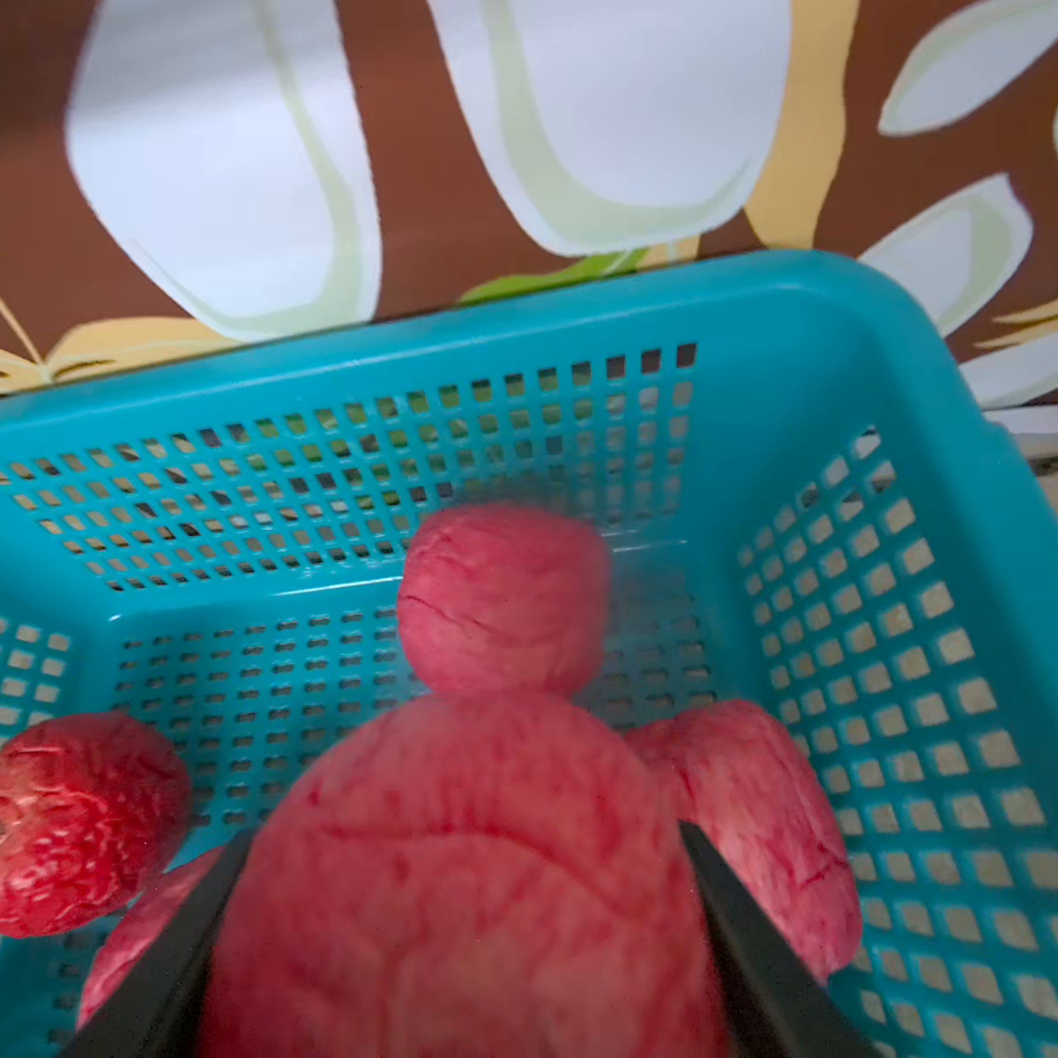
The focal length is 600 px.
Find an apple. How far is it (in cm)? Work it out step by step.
Position in the image: (456, 806)
Edges: (242, 873), (692, 873)
Apparent span = 692 - 242 = 450 px
Real span ≈ 5.7 cm
Depth = focal length × real span / apparent span = 600 × 5.7 / 450 = 7.6 cm
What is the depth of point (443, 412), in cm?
19.7
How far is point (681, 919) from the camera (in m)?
0.07
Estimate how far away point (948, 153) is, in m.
0.17
